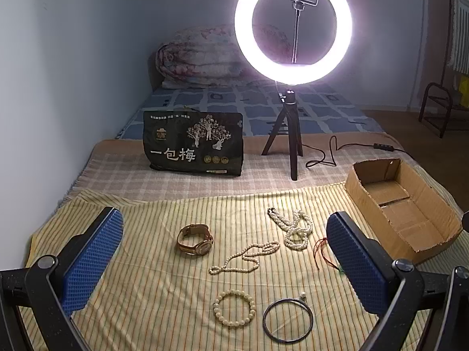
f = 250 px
Query: Toward which side of the frame must the tripod at column 292, row 145 be moved to get to the gold watch at column 194, row 240? Say left or right.
Result: left
Query: If the robot picked up the black printed bag at column 194, row 149, would it need to carry it left or right to reach the tripod at column 292, row 145?
Result: right
Query: Given that the yellow striped cloth at column 150, row 340 won't move, must the tripod at column 292, row 145 go left or right to reach it?
Result: left
Query: Is the black printed bag at column 194, row 149 narrow enough to fit in a gripper that opens to 30 centimeters?
Result: yes
Query: Does sliding the yellow striped cloth at column 150, row 340 across to the gold watch at column 194, row 240 bring it closer to the camera or take it farther from the camera?
Result: farther
Query: Which way in the image, up or down, should the robot move the tripod at column 292, row 145 to put it at the gold watch at column 194, row 240?
Result: down
Query: To head to the gold watch at column 194, row 240, should the yellow striped cloth at column 150, row 340 move down or up in the image?
Result: up
Query: The gold watch at column 194, row 240 stays where it is. Does the black printed bag at column 194, row 149 need to move up or down in the image to get there?
Result: down
